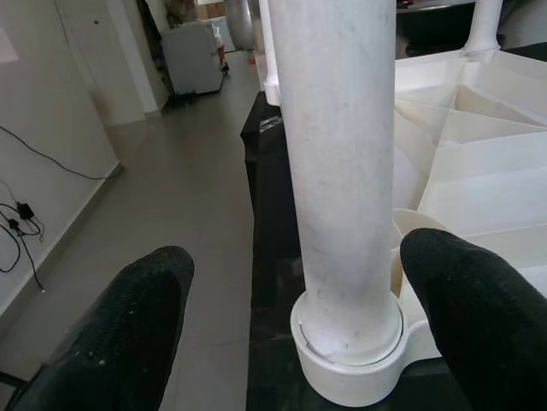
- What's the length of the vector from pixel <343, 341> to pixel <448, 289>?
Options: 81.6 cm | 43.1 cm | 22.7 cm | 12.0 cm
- 12.0 cm
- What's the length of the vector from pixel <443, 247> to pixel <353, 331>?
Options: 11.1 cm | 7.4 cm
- 11.1 cm
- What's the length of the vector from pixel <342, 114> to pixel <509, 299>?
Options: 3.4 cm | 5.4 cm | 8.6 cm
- 8.6 cm
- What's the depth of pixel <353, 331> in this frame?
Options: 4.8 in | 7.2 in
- 7.2 in
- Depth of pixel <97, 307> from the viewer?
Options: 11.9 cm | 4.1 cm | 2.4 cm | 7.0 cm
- 7.0 cm
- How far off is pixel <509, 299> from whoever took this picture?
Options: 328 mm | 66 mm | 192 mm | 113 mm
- 66 mm
